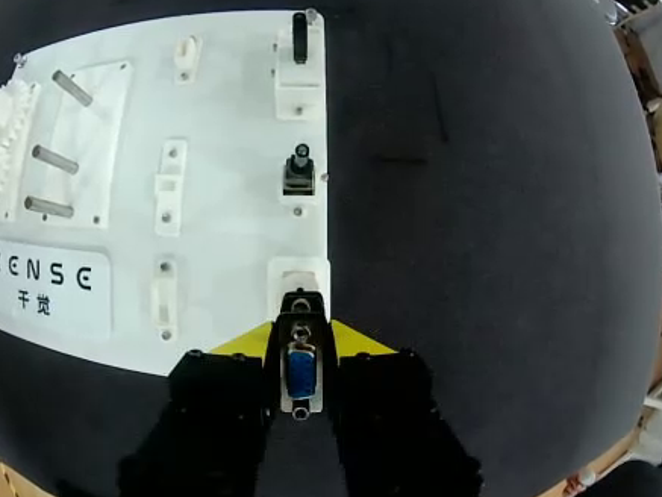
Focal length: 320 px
estimated depth of the multi-pin plug seen at (300, 373):
111 millimetres
camera-to-white corner socket seen at (299, 278) distance:
149 millimetres
estimated depth of the spot at (121, 99):
164 millimetres
depth to the spot at (477, 276):
207 millimetres
the spot at (115, 121) distance from viewpoint:
164 millimetres
the spot at (223, 297) distance to camera:
177 millimetres
